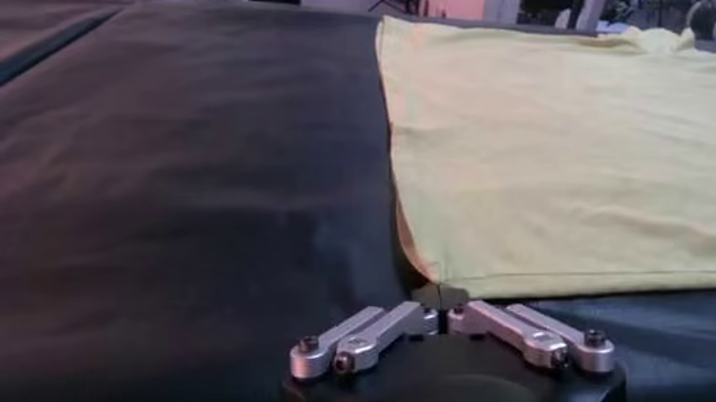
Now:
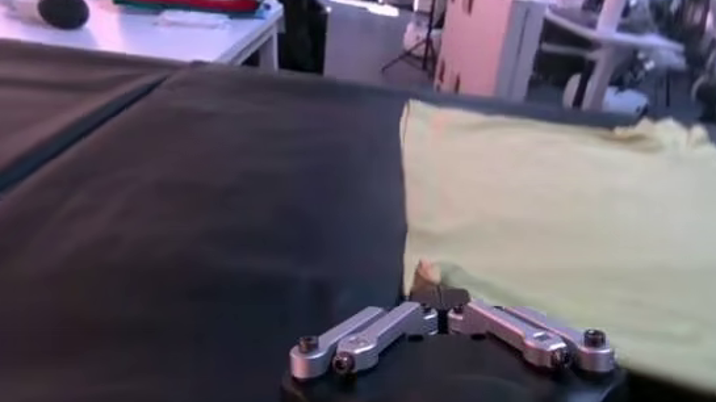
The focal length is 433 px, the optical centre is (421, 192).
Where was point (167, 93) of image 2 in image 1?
[119, 26]
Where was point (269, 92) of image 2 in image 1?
[236, 22]
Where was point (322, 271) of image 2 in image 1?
[303, 200]
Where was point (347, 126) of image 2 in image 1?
[324, 54]
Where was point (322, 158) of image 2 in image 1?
[298, 86]
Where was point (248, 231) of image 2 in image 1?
[218, 163]
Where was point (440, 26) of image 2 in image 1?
out of view
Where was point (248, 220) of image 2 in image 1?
[218, 151]
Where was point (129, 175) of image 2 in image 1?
[78, 111]
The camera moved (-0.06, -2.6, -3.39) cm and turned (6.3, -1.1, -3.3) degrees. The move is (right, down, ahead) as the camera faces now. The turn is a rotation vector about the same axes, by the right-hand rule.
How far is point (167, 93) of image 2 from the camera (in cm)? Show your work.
Same point in image 1: (119, 26)
Lens distortion: small
Without the rotation = (119, 26) rotated by (-6.3, 1.1, 3.3) degrees = (150, 64)
Parallax in y = 64 - 93 = -29 px
Pixels from centre = 64 - 192 = -128 px
Depth = (focal length * move down - pixels from centre * move ahead) / parallax = (433 * (-2.6) - (-128) * (-3.39)) / (-29) = (-1125.8 - 433.92) / (-29) = -1559.72 / (-29) = 53.8 cm
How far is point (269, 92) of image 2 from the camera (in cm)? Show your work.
Same point in image 1: (236, 22)
Lens distortion: small
Without the rotation = (236, 22) rotated by (-6.3, 1.1, 3.3) degrees = (261, 66)
Parallax in y = 66 - 92 = -26 px
Pixels from centre = 66 - 192 = -126 px
Depth = (focal length * move down - pixels from centre * move ahead) / parallax = (433 * (-2.6) - (-126) * (-3.39)) / (-26) = (-1125.8 - 427.14) / (-26) = -1552.94 / (-26) = 59.7 cm
